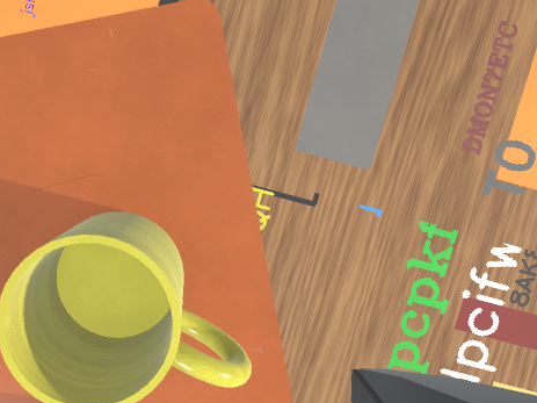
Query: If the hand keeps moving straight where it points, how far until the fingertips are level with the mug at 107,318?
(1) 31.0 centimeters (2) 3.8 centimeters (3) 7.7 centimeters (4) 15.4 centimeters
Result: (4) 15.4 centimeters
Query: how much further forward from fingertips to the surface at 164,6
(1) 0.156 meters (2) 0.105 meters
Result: (1) 0.156 meters
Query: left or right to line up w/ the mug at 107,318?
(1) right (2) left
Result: (2) left
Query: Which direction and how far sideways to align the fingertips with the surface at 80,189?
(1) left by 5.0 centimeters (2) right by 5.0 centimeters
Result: (1) left by 5.0 centimeters
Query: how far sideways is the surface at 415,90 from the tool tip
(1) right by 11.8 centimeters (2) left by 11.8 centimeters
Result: (1) right by 11.8 centimeters
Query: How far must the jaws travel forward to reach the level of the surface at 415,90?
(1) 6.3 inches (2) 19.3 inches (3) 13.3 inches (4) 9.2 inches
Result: (1) 6.3 inches
